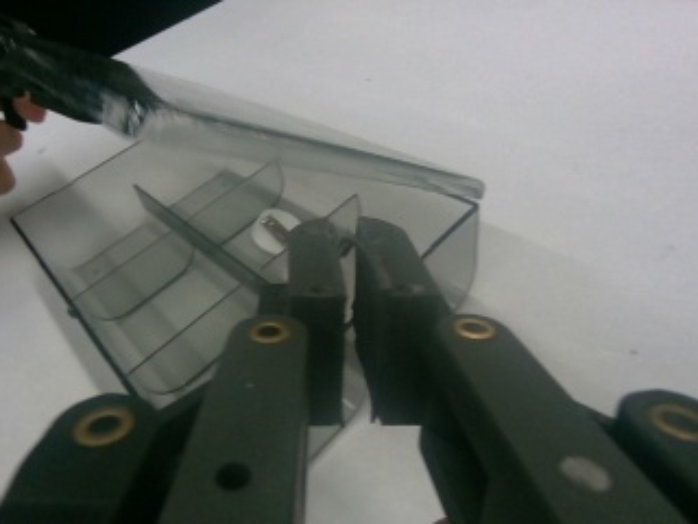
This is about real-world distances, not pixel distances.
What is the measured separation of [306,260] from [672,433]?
58 millimetres

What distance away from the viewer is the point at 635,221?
0.207 m

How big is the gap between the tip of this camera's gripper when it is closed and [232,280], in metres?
0.122

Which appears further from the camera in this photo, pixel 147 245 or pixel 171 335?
pixel 147 245

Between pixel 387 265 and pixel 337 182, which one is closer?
pixel 387 265

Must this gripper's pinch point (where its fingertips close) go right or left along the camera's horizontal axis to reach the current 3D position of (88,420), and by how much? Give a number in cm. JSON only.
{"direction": "left", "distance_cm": 3.0}

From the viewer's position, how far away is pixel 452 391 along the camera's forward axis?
0.064 metres

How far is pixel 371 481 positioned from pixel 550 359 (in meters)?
0.074

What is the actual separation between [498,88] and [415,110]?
53 mm

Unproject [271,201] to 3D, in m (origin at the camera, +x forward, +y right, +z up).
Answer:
(0.259, -0.043, 0.033)

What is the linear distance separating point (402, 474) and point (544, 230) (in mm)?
122

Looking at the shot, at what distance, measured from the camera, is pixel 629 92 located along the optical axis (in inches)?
10.82

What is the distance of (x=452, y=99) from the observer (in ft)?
1.005

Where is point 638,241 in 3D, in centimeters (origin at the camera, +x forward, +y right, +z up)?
(20.0, 11.5, 0.8)

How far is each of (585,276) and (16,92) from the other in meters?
0.267

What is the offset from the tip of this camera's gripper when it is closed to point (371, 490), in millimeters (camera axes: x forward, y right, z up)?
(34, 8, -64)

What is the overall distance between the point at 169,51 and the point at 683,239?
18.96 inches

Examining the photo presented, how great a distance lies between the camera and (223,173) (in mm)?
290

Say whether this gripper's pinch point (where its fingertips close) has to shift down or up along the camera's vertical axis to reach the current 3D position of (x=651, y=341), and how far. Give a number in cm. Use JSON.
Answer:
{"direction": "down", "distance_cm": 2.0}

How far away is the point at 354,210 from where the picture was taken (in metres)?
0.213

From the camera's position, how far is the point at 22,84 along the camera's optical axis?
211mm

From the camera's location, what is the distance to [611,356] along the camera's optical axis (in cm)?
16.7

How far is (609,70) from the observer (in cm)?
29.4

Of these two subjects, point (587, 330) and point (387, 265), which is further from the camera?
point (587, 330)

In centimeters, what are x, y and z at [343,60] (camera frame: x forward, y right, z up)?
(38.1, -0.5, 16.2)

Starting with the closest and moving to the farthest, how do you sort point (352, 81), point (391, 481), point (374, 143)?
point (391, 481), point (374, 143), point (352, 81)

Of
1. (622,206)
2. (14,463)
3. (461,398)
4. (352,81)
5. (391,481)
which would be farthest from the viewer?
(352,81)
